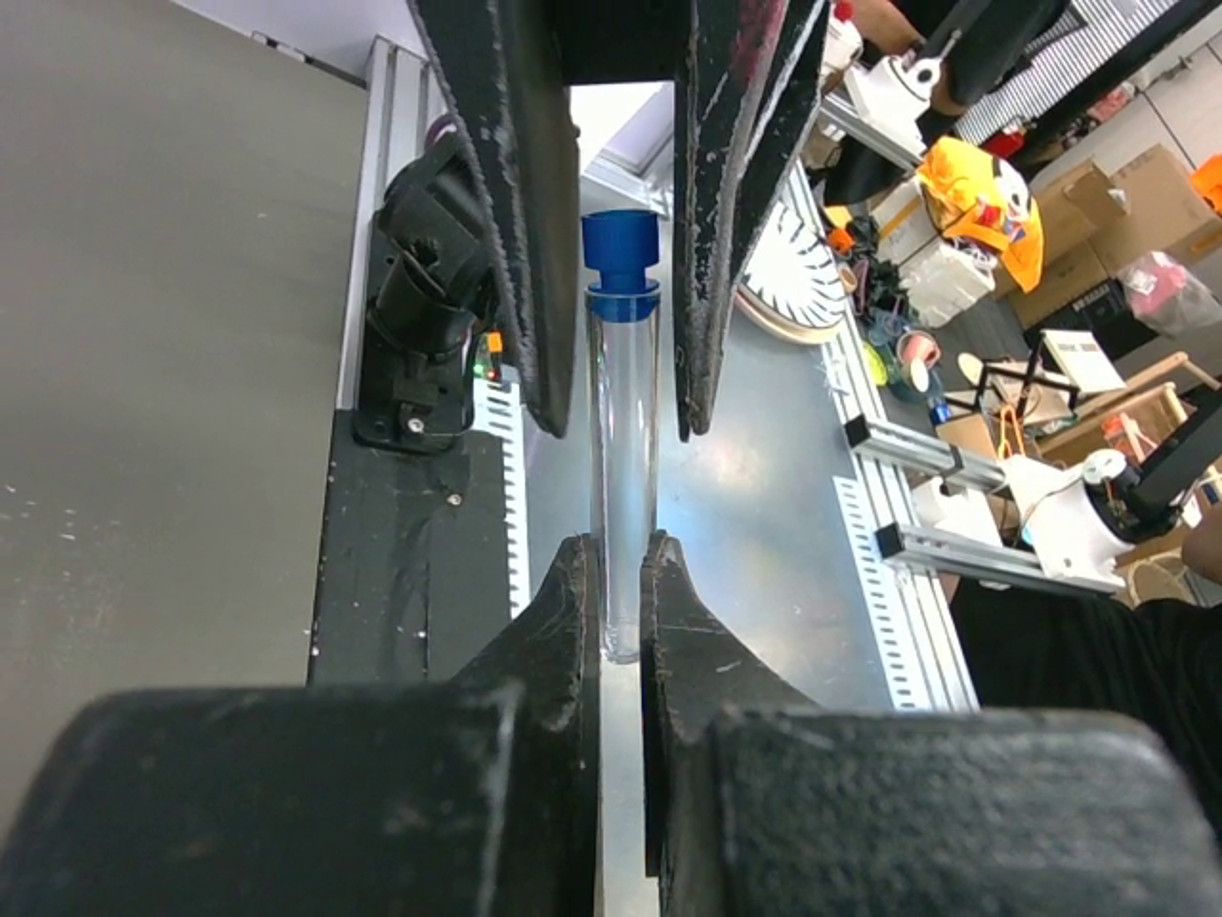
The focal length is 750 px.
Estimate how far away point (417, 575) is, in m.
0.437
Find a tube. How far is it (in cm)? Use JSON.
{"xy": [621, 237], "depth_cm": 11.7}
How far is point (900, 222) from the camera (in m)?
3.158
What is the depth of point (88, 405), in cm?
37.9
